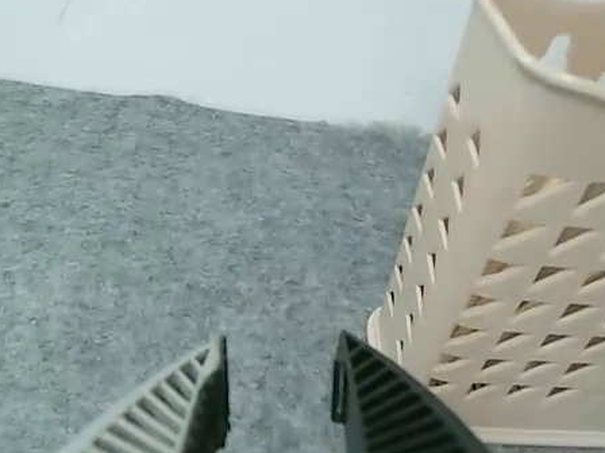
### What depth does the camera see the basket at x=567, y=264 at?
7.7 inches

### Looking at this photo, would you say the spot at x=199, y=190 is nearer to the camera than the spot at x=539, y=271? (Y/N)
N

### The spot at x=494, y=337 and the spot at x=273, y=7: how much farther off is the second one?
7.7 inches

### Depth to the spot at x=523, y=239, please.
7.4 inches

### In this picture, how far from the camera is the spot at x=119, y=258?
11.9 inches

